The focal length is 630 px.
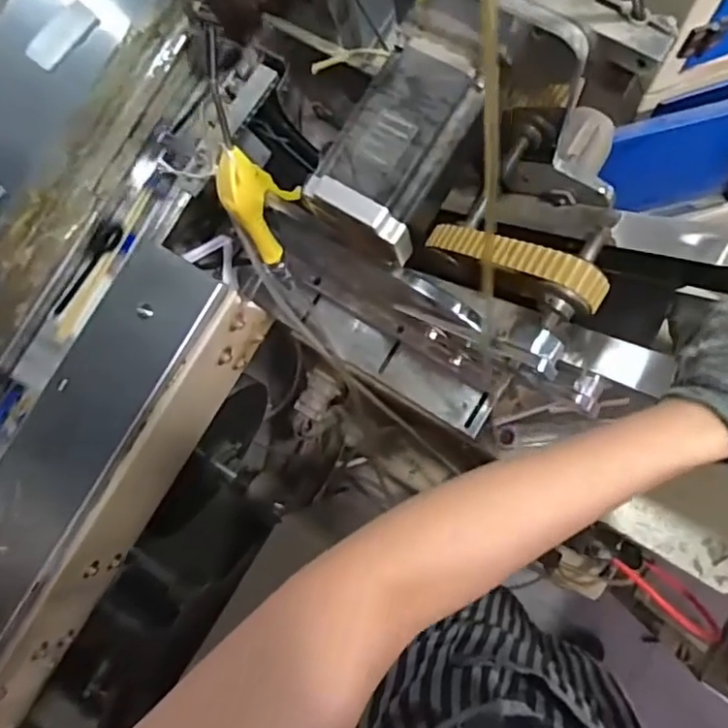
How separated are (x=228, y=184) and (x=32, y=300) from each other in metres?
0.320

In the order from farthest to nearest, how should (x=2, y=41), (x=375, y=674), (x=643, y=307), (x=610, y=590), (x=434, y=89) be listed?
(x=610, y=590), (x=2, y=41), (x=643, y=307), (x=434, y=89), (x=375, y=674)

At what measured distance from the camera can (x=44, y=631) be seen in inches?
28.86

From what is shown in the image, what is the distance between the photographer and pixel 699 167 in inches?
43.31

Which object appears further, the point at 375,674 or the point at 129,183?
the point at 129,183

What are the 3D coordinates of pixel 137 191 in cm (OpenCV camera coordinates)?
(-25.9, -19.7, 73.8)

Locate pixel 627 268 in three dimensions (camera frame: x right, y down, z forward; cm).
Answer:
(22.3, -8.1, 52.4)

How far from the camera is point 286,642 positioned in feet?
0.973

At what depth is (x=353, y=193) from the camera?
461 mm

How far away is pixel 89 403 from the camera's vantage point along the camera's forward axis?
70.8 cm

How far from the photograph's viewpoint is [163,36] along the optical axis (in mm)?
729

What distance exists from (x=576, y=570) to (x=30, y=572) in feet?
2.900

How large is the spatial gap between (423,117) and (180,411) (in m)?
0.445

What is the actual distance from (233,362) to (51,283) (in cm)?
21.8

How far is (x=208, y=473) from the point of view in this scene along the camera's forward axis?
1.192 meters

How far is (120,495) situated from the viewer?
72.3cm

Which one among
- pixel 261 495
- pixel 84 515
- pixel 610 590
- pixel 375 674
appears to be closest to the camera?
pixel 375 674

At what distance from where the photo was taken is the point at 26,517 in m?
0.682

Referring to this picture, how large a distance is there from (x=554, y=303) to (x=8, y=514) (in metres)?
0.601

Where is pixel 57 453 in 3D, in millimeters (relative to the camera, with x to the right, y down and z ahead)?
(-332, 98, 693)

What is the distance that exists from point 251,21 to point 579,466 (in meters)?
0.518

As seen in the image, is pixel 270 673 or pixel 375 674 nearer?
pixel 270 673

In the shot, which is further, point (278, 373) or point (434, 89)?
point (278, 373)
